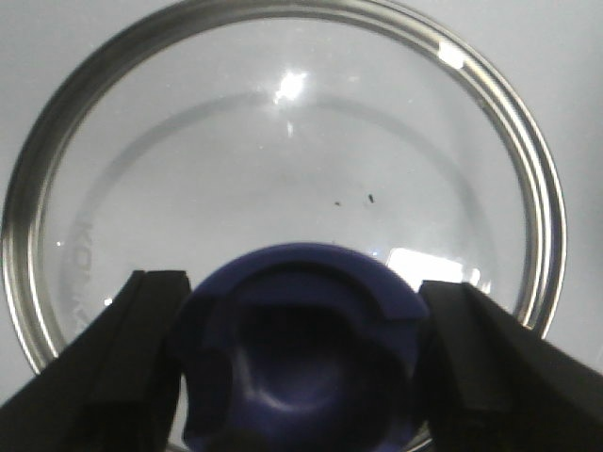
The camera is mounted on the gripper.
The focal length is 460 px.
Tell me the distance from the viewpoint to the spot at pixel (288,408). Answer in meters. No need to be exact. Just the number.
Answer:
0.09
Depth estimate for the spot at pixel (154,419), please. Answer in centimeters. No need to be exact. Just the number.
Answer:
8
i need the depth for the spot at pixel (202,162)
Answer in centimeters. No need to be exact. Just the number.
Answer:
17
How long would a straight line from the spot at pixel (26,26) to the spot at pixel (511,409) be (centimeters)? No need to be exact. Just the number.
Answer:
18
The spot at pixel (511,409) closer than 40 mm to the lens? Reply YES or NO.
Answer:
NO.
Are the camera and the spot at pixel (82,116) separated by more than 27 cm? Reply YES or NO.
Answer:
NO.
